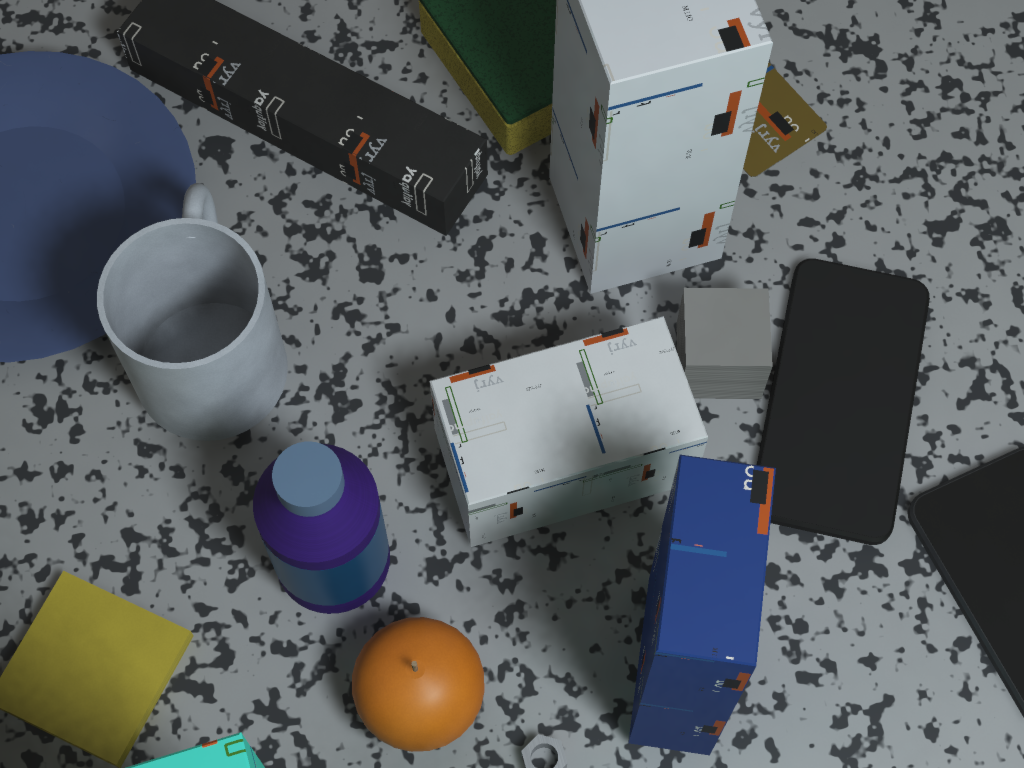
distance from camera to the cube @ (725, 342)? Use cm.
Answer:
Maybe 87.5 centimetres.
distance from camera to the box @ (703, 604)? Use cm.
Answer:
Maybe 68.7 centimetres.
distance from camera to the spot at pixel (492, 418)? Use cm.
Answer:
Maybe 83.5 centimetres.
